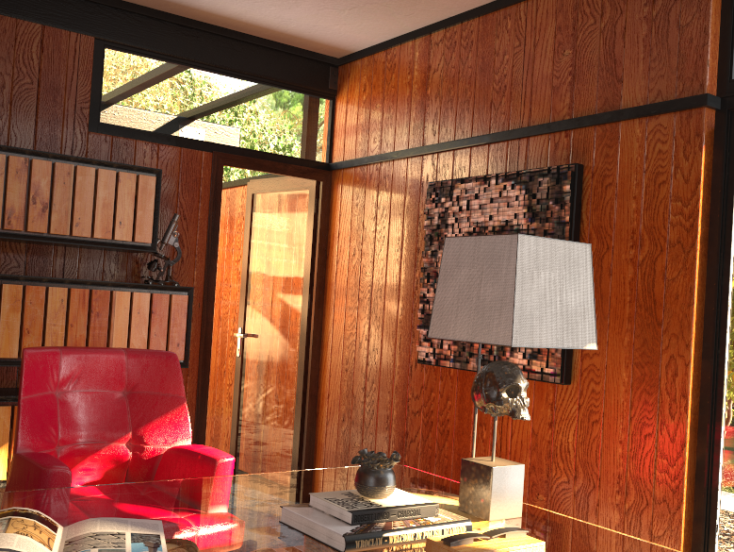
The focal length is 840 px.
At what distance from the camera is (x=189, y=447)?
2.82m

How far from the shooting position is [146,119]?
4220 mm

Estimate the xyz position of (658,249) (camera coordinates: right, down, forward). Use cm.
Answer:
(105, -10, 302)

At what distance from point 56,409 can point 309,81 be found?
255cm

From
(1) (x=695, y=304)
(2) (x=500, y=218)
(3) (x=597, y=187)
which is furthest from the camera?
(2) (x=500, y=218)

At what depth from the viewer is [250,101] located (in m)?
4.55

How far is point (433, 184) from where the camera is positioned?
398 centimetres

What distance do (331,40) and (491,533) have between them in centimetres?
326

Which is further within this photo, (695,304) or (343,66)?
(343,66)

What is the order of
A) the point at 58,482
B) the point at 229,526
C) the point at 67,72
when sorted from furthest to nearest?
the point at 67,72 > the point at 58,482 > the point at 229,526

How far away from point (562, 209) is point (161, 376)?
1667mm

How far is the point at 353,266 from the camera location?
4585 mm

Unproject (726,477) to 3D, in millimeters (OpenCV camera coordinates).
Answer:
(1220, 684, 2825)

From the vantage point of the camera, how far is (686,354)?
2895mm

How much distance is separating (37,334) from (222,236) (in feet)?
8.03

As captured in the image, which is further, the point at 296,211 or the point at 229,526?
the point at 296,211

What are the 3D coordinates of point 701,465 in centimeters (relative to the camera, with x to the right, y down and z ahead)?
(116, 66, 288)

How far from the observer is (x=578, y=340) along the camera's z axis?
7.01ft

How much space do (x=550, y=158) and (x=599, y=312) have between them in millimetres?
691

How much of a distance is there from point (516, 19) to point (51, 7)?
215cm

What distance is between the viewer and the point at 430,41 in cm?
418

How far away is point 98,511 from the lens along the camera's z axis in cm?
200

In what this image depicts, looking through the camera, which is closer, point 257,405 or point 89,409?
point 89,409
